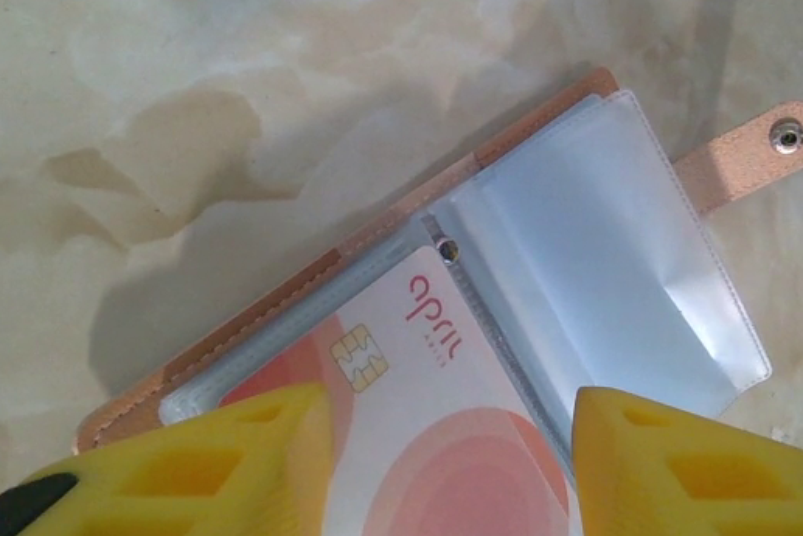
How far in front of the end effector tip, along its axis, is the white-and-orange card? 2 cm
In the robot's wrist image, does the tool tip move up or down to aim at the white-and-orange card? down
